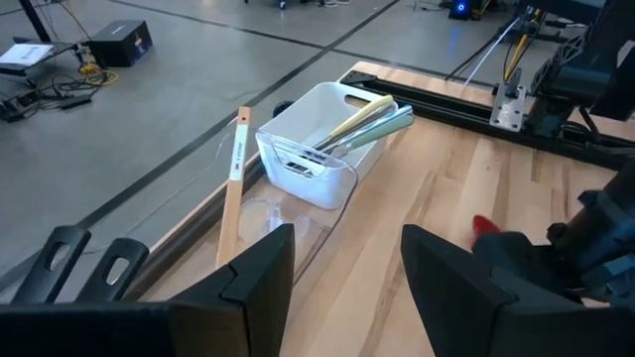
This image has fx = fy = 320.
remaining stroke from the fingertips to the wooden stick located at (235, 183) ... 23.3 cm
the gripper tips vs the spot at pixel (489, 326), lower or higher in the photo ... higher
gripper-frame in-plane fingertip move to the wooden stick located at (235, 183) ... left by 10.4 cm and down by 6.7 cm
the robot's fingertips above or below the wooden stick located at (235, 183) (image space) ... below
